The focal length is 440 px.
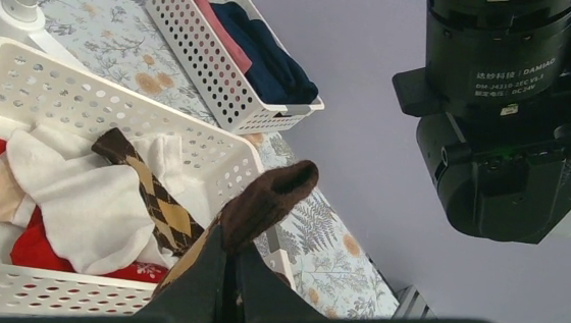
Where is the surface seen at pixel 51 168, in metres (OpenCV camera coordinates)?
(-0.207, 0.006, 0.367)

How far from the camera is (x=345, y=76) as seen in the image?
816mm

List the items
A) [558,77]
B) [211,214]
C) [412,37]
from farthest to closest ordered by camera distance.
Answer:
1. [412,37]
2. [211,214]
3. [558,77]

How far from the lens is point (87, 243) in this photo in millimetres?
352

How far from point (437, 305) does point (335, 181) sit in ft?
0.942

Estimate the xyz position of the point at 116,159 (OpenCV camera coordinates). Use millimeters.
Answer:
(-161, -2, 403)

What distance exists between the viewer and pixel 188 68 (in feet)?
2.223

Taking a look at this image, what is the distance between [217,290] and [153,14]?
0.697m

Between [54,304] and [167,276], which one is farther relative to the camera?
[54,304]

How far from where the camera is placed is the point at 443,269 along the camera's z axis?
795 mm

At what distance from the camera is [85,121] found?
1.393 ft

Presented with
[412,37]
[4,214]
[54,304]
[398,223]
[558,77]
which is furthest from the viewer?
[398,223]

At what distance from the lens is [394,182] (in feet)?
2.650

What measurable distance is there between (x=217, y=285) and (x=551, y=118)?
19.1cm

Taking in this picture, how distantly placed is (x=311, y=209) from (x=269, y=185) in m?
0.611

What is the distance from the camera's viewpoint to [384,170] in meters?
0.812

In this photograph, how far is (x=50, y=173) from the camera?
0.364 metres

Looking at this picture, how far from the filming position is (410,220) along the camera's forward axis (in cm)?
80.6

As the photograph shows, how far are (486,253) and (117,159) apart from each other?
0.630 meters

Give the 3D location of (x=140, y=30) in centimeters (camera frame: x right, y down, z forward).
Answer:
(-22.6, -20.4, 66.6)

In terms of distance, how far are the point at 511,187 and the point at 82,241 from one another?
311mm

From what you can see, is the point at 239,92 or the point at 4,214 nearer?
the point at 4,214

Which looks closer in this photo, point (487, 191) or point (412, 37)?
point (487, 191)
